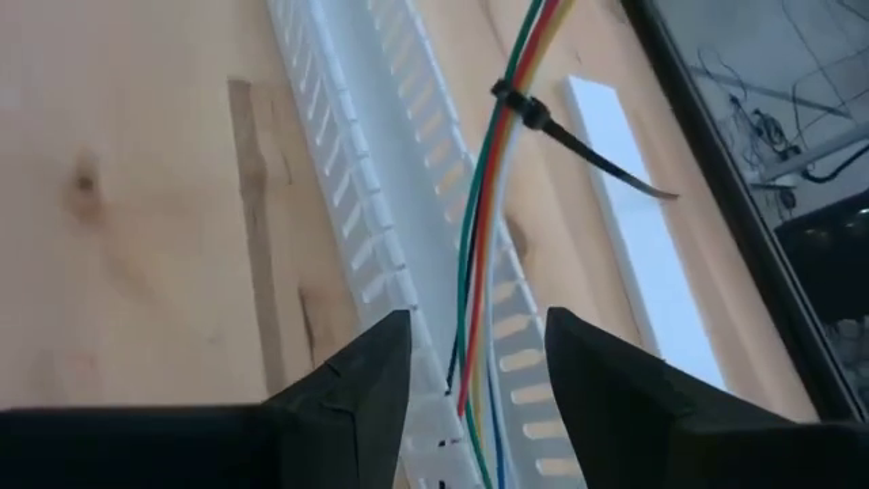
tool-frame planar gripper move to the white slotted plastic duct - 3 cm left and 2 cm up
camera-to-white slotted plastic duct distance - 22 cm
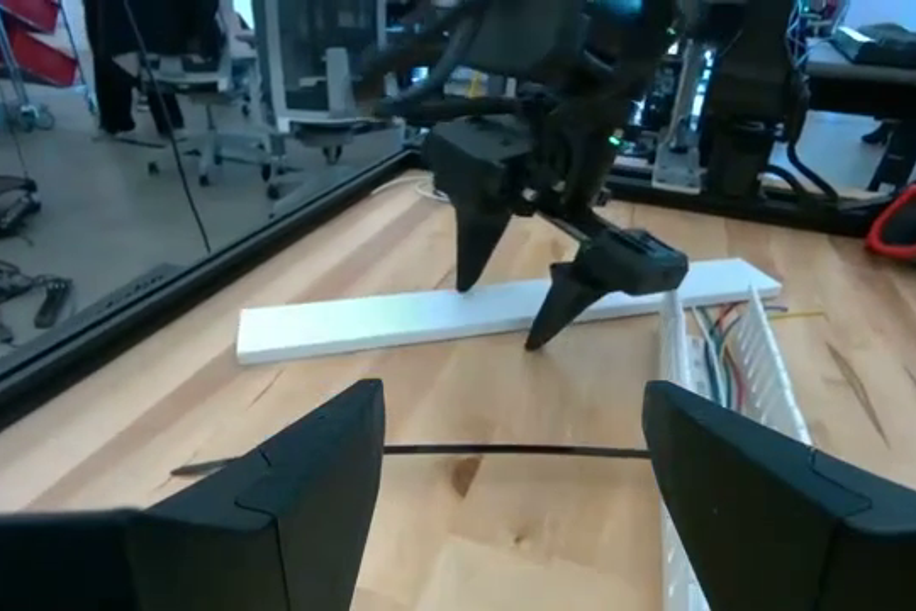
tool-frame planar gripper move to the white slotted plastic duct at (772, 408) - 15 cm right and 9 cm down
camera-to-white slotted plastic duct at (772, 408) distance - 29 cm
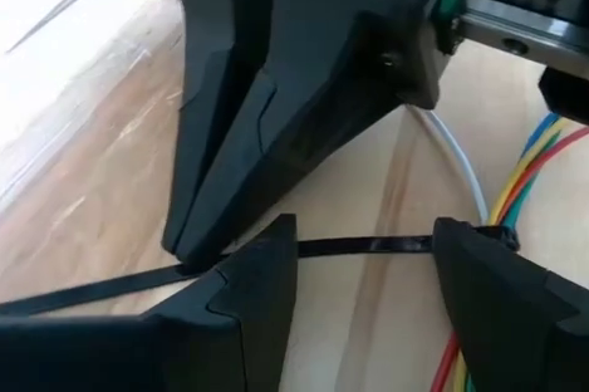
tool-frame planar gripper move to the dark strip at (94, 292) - 7 cm left and 1 cm down
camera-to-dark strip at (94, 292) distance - 10 cm
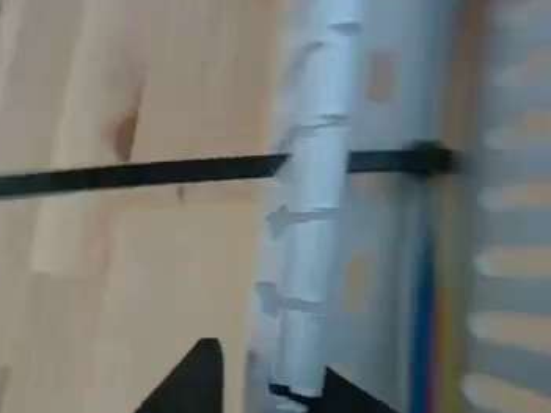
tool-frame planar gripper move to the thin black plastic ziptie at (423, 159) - 7 cm right and 3 cm up
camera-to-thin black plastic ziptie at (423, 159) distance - 19 cm
